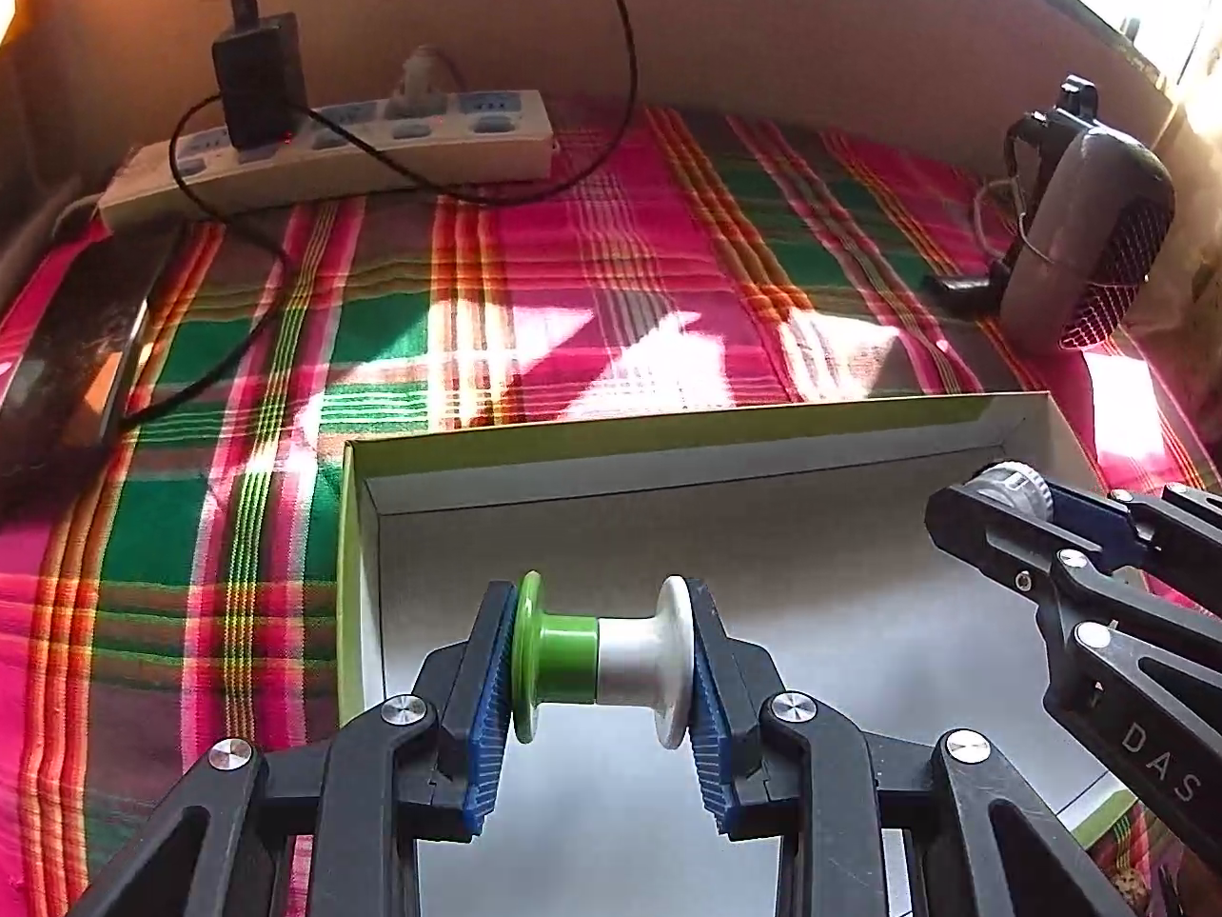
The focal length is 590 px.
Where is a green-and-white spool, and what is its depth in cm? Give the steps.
Pixel: (622, 662)
Opposite edges: (512, 657), (693, 663)
Apparent size = sqrt((693 - 512)^2 + (663 - 657)^2) = 181 px
Physical size ≈ 3.1 cm
Distance from the camera = focal length * physical size / apparent size = 590 * 3.1 / 181 = 10.1 cm
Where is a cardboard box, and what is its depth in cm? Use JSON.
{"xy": [601, 910], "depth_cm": 10.5}
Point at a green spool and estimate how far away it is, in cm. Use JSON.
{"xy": [554, 657], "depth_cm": 9.8}
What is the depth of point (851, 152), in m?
0.37
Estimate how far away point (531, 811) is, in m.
0.12
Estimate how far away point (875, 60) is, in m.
0.34
